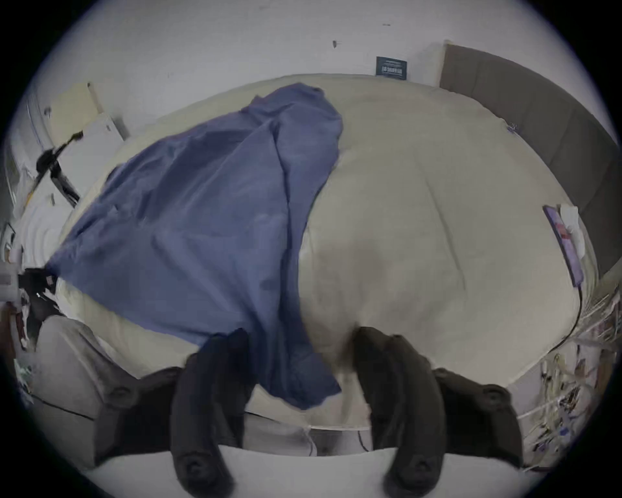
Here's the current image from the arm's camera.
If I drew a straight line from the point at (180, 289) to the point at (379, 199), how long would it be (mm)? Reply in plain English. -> 248 mm
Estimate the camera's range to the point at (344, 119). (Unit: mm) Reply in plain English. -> Estimated at 247 mm.
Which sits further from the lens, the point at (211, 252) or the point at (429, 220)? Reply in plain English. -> I'd go with the point at (211, 252).
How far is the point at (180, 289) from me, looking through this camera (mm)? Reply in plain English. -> Approximately 189 mm.
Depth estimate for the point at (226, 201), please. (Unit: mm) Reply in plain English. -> 226 mm or so.
